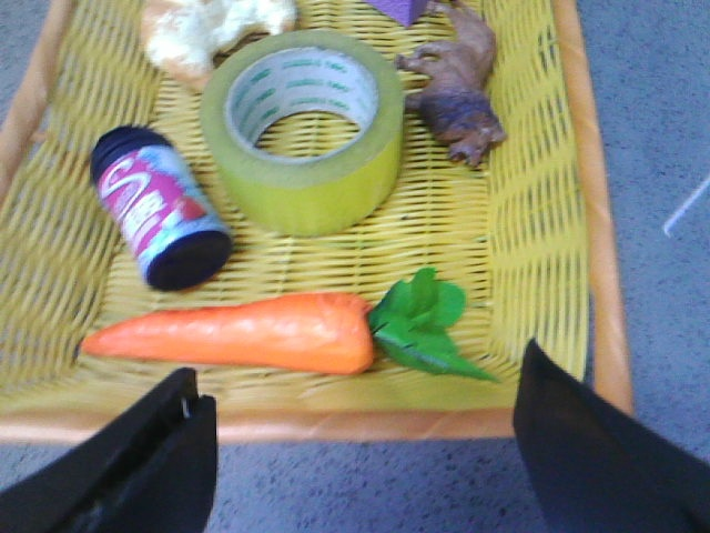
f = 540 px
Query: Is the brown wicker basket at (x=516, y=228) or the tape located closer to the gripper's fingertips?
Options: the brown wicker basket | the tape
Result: the brown wicker basket
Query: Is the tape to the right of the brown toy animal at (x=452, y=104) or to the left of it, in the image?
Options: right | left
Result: left
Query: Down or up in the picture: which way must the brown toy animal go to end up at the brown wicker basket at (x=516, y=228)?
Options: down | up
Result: down
